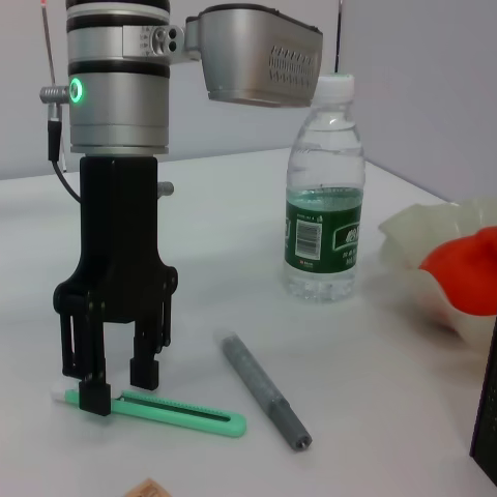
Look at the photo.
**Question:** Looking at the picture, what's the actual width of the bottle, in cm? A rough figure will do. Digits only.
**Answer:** 6

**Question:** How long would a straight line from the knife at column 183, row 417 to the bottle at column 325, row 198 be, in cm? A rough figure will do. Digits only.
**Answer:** 21

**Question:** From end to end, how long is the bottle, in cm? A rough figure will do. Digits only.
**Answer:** 18

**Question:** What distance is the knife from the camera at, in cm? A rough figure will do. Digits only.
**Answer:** 38

